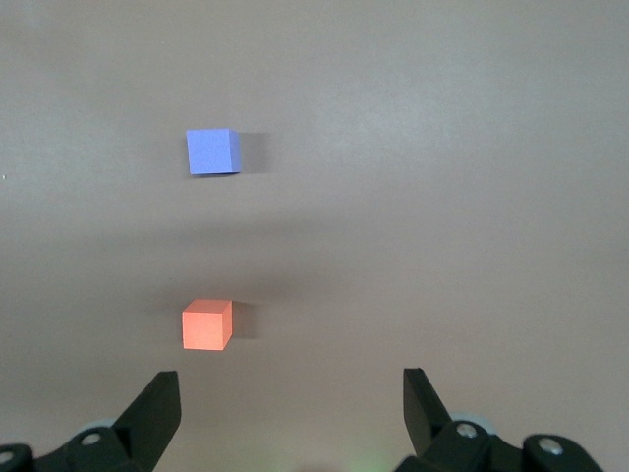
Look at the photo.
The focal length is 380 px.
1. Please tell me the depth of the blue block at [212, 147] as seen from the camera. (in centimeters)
Approximately 52.7 centimeters.
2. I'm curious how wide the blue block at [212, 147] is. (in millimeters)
71 millimeters wide.
